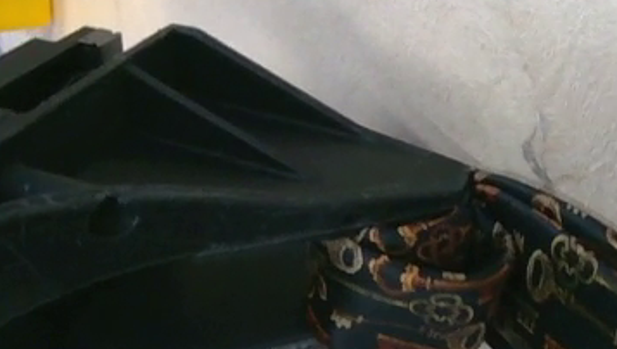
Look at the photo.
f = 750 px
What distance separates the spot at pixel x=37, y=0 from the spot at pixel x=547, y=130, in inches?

17.6

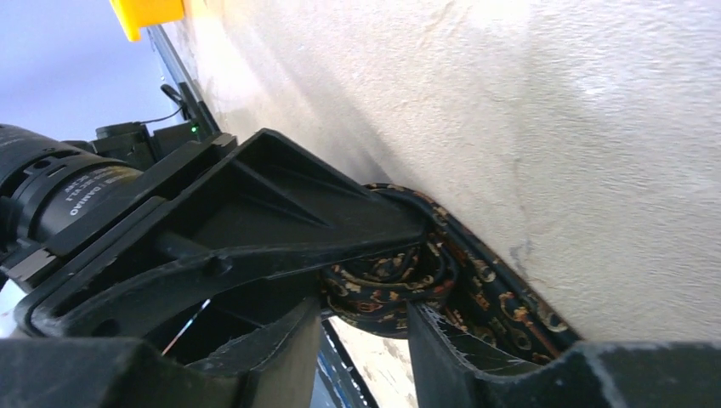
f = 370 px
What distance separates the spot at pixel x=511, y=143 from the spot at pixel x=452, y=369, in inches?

2.7

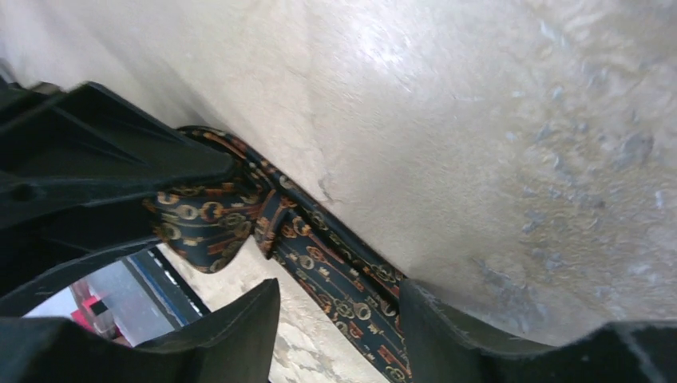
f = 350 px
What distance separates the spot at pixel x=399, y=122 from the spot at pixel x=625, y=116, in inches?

2.5

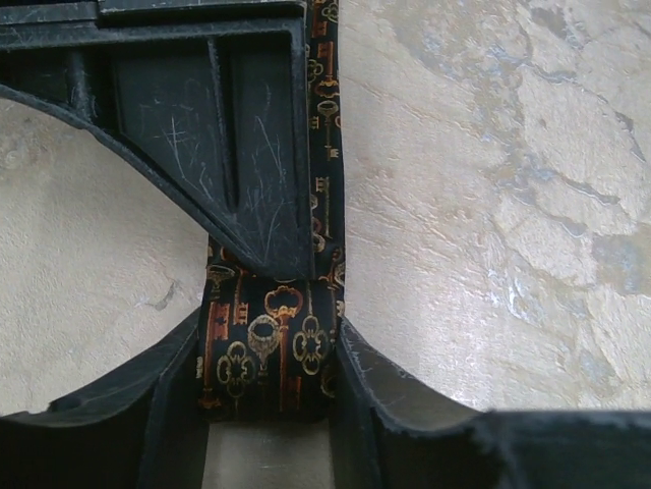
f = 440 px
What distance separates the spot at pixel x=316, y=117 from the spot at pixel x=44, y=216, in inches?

4.4

